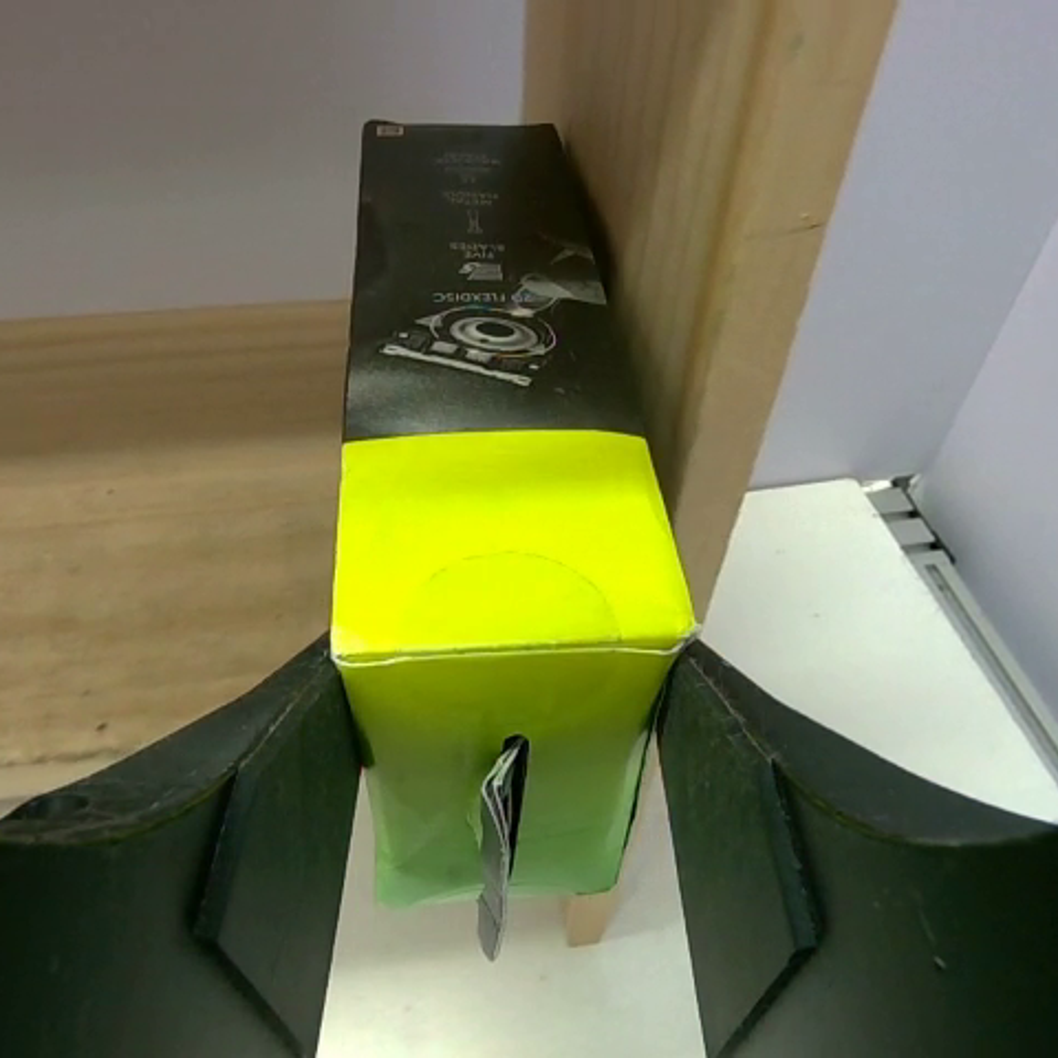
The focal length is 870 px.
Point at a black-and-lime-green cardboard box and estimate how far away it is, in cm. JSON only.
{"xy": [510, 596], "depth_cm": 12.6}
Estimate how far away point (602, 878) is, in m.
0.17
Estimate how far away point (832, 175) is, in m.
0.13
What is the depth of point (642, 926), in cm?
39.6
